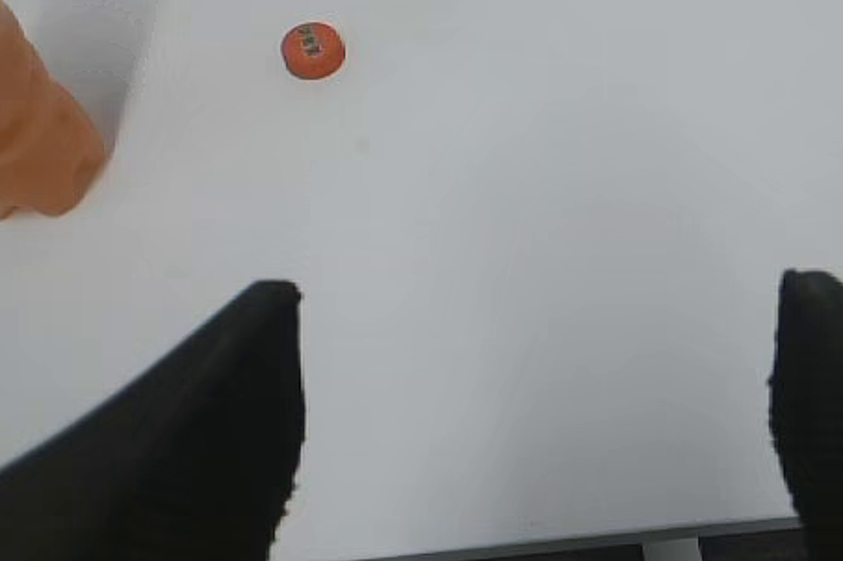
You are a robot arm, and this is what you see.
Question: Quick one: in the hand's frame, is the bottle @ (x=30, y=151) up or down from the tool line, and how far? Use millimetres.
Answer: Shift 87 millimetres down.

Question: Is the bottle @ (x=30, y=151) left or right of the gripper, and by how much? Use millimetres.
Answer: Estimate: 214 millimetres to the left.

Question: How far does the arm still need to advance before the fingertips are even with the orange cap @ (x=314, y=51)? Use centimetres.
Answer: About 33.9 centimetres along the axis.

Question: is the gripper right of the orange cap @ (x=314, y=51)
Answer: yes

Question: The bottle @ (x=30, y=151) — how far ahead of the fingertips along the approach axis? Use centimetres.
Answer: Approx. 26.3 centimetres.

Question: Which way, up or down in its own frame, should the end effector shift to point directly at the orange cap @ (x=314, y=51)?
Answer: Go down.

